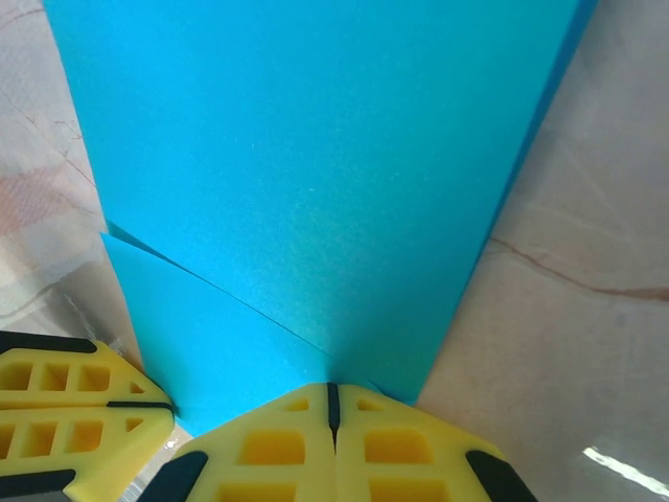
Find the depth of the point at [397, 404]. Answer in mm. about 78 mm
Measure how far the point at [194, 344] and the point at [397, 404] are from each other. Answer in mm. about 70 mm
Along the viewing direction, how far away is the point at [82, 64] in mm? about 91 mm
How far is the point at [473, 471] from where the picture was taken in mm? about 57 mm
